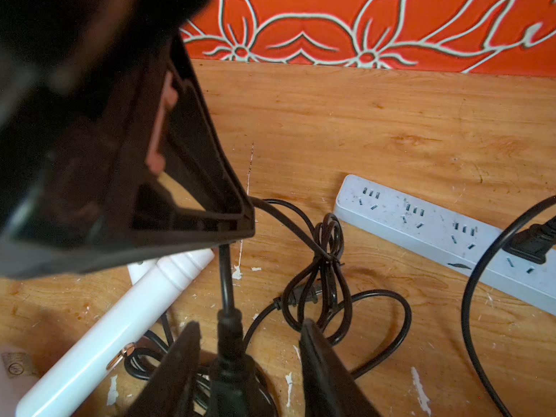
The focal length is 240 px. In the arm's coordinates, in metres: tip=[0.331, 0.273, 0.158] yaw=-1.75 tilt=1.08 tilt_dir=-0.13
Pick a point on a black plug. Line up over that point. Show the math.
Black plug: pixel (530, 243)
Where the gripper would land: (268, 358)
Offset right in the picture: about 0.223 m
Offset up in the picture: about 0.074 m
Picture right, in the arm's axes = (cos(yaw), sin(yaw)) = (cos(-1.75), sin(-1.75)) = (-0.178, -0.984)
Picture up, in the arm's axes = (-sin(yaw), cos(yaw)) = (0.984, -0.178)
Move = offset right * picture right + offset up * picture up = 0.223 * (-0.178, -0.984) + 0.074 * (0.984, -0.178) = (0.033, -0.233) m
New position = tip + move = (0.331, 0.273) + (0.033, -0.233) = (0.364, 0.040) m
Distance to move = sqrt(0.033^2 + (-0.233)^2) = 0.235 m
Already lined up (within 0.02 m)? 0.235 >= 0.02, so no
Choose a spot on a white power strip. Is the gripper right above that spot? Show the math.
White power strip: pixel (425, 235)
Where the gripper would land: (268, 358)
Offset right in the picture: about 0.154 m
Offset up in the picture: about 0.092 m
Picture right, in the arm's axes = (cos(yaw), sin(yaw)) = (cos(-1.75), sin(-1.75)) = (-0.178, -0.984)
Picture up, in the arm's axes = (-sin(yaw), cos(yaw)) = (0.984, -0.178)
Move = offset right * picture right + offset up * picture up = 0.154 * (-0.178, -0.984) + 0.092 * (0.984, -0.178) = (0.063, -0.168) m
New position = tip + move = (0.331, 0.273) + (0.063, -0.168) = (0.394, 0.105) m
Distance to move = sqrt(0.063^2 + (-0.168)^2) = 0.179 m
Lined up (within 0.02 m)? 0.179 >= 0.02, so no
